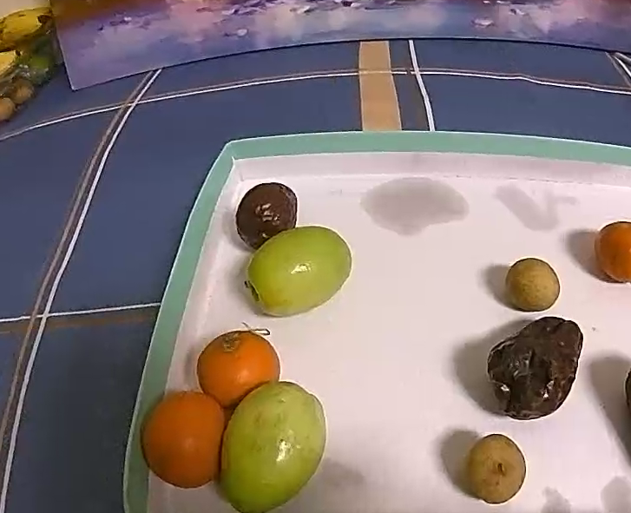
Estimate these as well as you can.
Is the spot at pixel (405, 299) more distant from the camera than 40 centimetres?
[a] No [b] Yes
[a]

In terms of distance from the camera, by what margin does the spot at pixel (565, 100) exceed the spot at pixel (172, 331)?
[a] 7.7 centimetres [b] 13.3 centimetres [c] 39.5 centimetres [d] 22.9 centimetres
[b]

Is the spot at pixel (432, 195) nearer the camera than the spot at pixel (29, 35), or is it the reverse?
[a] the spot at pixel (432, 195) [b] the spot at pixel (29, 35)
[a]

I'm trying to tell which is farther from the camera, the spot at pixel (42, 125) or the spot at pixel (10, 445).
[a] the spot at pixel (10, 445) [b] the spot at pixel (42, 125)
[b]

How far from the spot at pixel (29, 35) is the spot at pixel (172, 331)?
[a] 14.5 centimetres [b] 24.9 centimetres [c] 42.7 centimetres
[c]

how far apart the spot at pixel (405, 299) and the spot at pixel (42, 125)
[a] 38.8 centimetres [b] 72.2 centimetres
[a]

